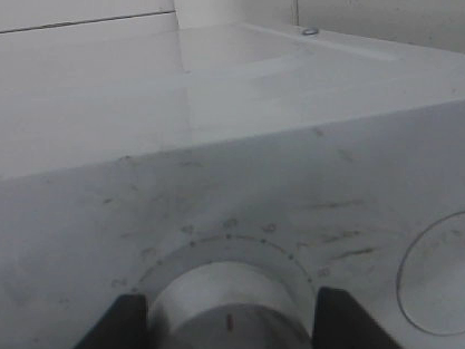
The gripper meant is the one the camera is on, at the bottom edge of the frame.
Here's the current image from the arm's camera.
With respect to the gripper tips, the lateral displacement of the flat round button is 60 mm to the right.
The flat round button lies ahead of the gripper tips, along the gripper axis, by 24 mm.
